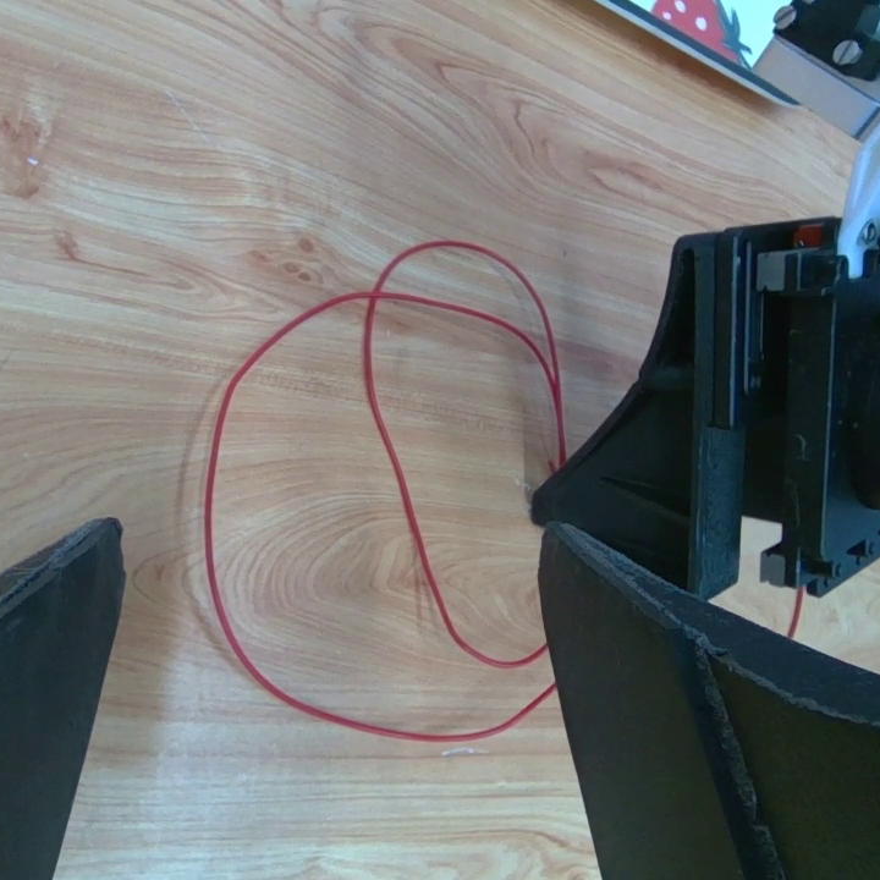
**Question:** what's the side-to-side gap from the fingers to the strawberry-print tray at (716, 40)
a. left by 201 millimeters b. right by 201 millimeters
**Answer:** b

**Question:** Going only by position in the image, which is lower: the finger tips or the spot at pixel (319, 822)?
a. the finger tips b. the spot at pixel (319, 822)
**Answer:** b

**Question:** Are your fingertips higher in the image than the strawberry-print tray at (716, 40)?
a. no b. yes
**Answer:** a

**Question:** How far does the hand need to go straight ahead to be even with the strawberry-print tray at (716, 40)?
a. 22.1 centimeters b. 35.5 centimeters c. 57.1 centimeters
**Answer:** b

